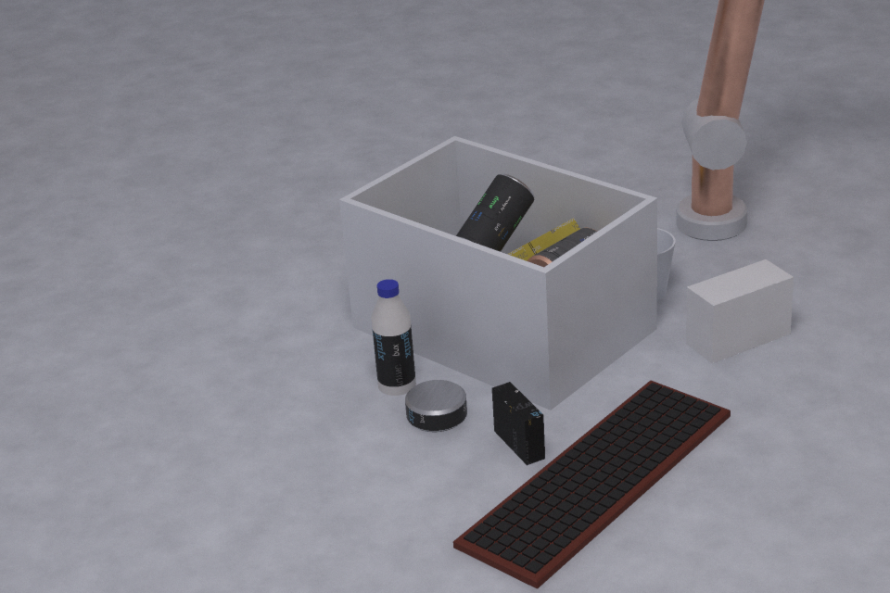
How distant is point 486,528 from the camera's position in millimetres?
1972

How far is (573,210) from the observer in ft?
7.772

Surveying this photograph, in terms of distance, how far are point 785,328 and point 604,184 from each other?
1.112 ft

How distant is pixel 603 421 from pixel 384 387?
322 millimetres

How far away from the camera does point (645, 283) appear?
90.96 inches

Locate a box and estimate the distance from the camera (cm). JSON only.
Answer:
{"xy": [518, 422], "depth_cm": 208.8}

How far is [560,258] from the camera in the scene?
2132mm

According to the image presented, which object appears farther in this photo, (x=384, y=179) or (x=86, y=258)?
(x=86, y=258)

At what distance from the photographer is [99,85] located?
3.333 m

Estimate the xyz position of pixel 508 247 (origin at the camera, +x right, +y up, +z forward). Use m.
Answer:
(0.100, 0.076, 2.498)

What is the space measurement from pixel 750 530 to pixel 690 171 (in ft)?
3.264

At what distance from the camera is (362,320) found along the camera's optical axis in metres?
2.410

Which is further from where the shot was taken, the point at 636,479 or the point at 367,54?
the point at 367,54

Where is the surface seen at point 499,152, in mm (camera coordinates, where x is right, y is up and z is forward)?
(83, 220, 2425)

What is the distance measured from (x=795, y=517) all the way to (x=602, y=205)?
0.574 metres

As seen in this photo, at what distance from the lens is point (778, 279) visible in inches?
89.99

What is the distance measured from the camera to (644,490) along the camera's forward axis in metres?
2.035

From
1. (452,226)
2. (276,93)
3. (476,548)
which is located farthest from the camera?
(276,93)
